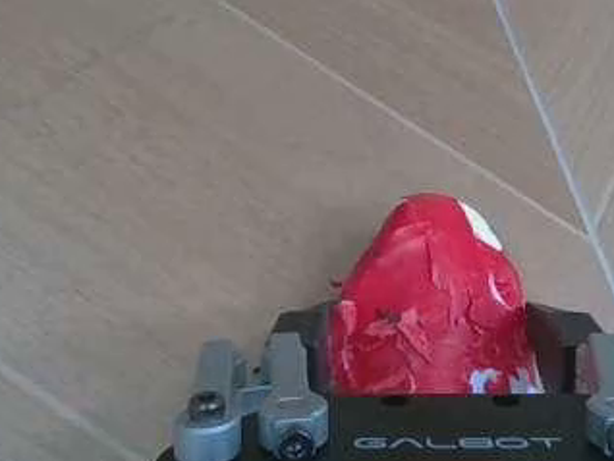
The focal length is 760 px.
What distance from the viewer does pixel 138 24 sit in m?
0.261

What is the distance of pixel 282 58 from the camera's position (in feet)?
0.878

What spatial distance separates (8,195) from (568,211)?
0.184 metres

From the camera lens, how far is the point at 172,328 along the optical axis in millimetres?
225

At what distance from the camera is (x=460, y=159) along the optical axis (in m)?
0.266

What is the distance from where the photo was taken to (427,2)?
29.2cm

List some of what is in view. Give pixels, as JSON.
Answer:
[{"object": "crumpled red-and-white wrapper", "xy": [429, 307]}]

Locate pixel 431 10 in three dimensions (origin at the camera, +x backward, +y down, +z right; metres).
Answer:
(-0.291, -0.088, 0.049)

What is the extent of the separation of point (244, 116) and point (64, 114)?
56 mm

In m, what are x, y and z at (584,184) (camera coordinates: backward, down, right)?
(-0.271, -0.017, 0.102)

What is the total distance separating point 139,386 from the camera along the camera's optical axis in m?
0.217

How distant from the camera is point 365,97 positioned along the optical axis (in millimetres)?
269

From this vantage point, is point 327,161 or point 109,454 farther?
point 327,161

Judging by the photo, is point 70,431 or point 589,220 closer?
point 70,431

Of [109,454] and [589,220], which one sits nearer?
[109,454]

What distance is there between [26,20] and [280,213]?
0.106 m

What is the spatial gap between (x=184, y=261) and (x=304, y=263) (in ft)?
0.119

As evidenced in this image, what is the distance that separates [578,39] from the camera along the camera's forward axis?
0.986 feet
